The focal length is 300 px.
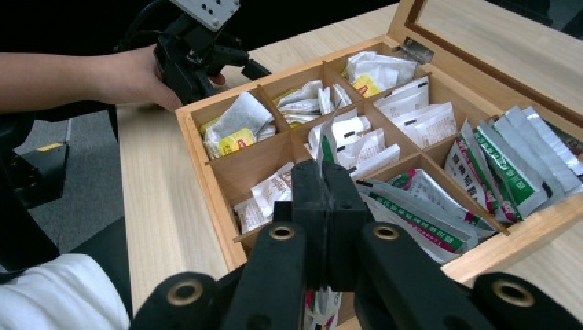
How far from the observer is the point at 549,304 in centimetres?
5.2

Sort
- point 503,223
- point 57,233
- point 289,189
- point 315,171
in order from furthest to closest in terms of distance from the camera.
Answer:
point 57,233 → point 289,189 → point 503,223 → point 315,171

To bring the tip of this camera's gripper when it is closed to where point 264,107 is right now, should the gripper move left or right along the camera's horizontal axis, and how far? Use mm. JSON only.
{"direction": "left", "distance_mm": 31}

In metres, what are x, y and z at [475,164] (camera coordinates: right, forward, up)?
(0.119, 0.192, 0.000)

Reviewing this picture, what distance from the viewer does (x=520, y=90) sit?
0.720 ft

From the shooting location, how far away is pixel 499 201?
0.575 ft

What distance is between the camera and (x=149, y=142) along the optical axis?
357 mm

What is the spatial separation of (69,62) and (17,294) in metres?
0.227

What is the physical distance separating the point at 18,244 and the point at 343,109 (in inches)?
17.24

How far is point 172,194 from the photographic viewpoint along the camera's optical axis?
0.995 ft

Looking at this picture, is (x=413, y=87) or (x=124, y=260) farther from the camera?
(x=124, y=260)

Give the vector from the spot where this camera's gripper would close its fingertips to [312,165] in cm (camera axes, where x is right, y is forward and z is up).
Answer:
(0.0, 0.7, 0.6)

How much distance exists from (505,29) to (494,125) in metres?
0.329

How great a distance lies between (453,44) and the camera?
0.860 ft

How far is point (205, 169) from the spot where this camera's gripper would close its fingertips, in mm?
131

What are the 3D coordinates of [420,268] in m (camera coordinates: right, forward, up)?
(0.026, 0.059, -0.021)

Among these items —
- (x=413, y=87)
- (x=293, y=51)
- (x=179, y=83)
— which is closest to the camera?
(x=413, y=87)

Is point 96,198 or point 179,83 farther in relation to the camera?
point 96,198

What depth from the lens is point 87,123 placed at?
1.407m

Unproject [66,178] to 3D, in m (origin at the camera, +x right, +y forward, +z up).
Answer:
(-0.902, 1.192, -0.054)

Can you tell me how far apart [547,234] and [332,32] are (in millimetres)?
405

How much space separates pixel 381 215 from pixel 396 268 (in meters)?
0.133

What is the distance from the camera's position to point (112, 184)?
114.7cm

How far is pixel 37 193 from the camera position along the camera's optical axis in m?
1.106

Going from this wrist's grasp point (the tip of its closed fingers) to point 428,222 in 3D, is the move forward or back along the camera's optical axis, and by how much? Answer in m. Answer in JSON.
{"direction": "forward", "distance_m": 0.066}

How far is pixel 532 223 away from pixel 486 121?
8.4cm

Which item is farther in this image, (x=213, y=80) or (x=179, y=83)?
(x=213, y=80)
